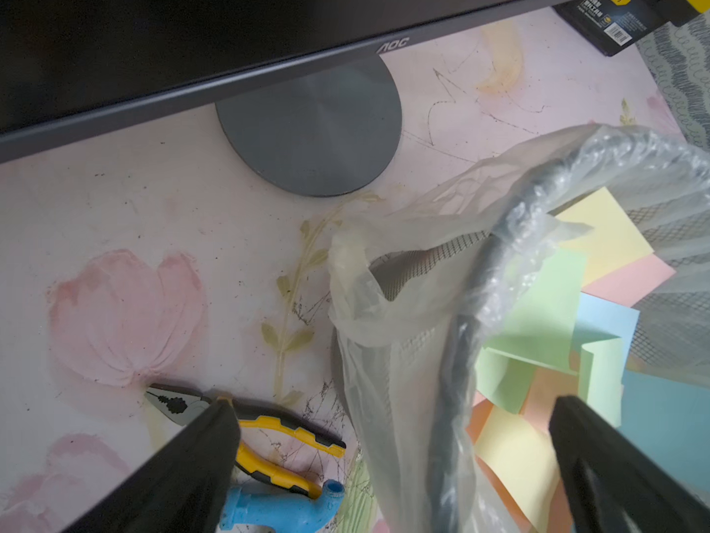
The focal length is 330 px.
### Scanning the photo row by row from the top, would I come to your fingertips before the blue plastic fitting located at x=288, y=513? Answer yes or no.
Yes.

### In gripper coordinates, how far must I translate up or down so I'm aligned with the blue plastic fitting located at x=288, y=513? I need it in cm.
The gripper should go 22.9 centimeters down.

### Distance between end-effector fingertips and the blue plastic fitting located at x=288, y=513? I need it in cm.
25.9 centimeters in a straight line.

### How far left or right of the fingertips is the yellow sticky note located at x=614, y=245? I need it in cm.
12.8 centimeters right, more or less.

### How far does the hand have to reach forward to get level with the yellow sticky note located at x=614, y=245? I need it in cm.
10.6 centimeters or so.

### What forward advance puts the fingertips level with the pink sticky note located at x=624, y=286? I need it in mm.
I'd say 107 millimeters.

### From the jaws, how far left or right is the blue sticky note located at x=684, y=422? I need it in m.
Something like 0.169 meters right.

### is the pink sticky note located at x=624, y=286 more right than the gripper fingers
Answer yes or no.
yes

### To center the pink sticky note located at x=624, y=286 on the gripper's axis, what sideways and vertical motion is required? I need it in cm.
Move the gripper 14.3 centimeters right and 3.5 centimeters down.

